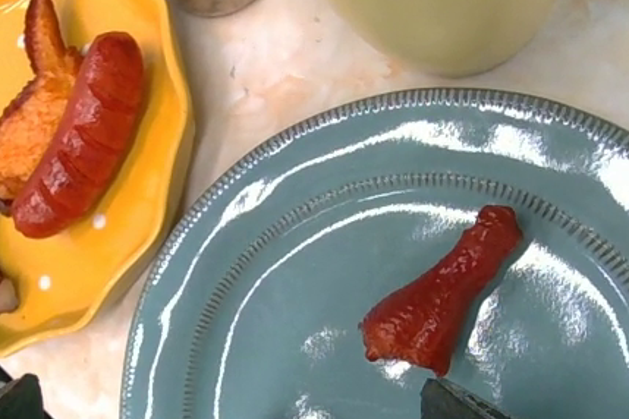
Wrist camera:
Query: Looking at the gripper camera image, is the red sausage @ (75, 172) narrower than 1 cm? Format: JSON
Result: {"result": false}
Query: Relative to the photo, should the red sausage @ (75, 172) be pushed down or up so it arrives at the yellow plate @ (71, 270)? Format: JSON
Result: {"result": "down"}
Query: For horizontal centring in the photo, must the yellow plate @ (71, 270) travel left or right? Format: JSON
Result: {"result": "right"}
Query: Which lateral direction should the red sausage @ (75, 172) be displaced in so that it is horizontally centred in the frame, the camera remaining stationary? Format: JSON
Result: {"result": "right"}
